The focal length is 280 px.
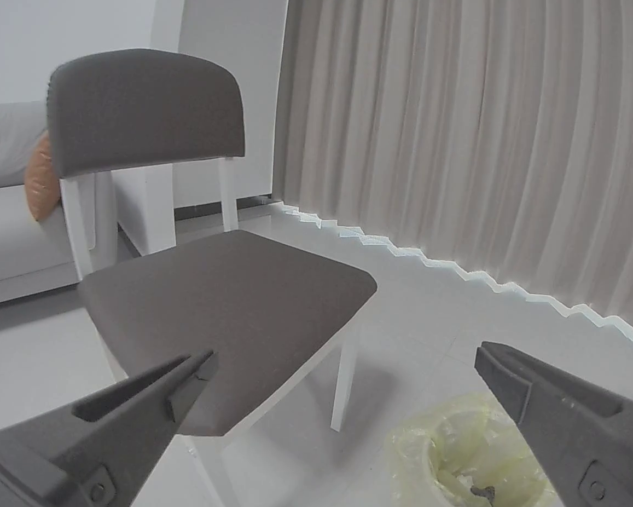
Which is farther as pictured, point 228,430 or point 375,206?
point 375,206

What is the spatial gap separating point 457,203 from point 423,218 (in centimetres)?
23.5

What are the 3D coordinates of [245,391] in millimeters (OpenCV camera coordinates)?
(-70, 135, 266)

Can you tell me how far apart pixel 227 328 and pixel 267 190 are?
2100 millimetres

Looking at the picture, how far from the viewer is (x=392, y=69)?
1.40 m

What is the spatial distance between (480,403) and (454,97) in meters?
1.39

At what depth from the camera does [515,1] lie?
2.771ft

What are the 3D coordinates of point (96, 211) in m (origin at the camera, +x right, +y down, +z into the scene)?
(-0.745, -0.116, 0.816)

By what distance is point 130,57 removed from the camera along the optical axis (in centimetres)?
35.1

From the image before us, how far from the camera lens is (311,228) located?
6.591 feet

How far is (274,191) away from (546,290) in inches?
80.43

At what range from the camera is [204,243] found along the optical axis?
55.5 centimetres

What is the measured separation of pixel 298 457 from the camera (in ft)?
1.92

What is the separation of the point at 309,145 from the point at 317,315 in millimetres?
1787

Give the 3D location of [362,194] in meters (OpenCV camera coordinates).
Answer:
(0.302, -0.385, 1.819)

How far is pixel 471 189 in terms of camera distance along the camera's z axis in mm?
1344

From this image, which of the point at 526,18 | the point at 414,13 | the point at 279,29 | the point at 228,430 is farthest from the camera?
the point at 279,29

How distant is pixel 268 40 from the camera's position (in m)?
1.77

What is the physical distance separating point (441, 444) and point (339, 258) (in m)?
1.20

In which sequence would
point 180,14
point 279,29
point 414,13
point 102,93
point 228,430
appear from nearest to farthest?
1. point 228,430
2. point 102,93
3. point 180,14
4. point 414,13
5. point 279,29

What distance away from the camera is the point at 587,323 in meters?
1.00

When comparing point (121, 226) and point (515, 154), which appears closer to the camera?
point (515, 154)
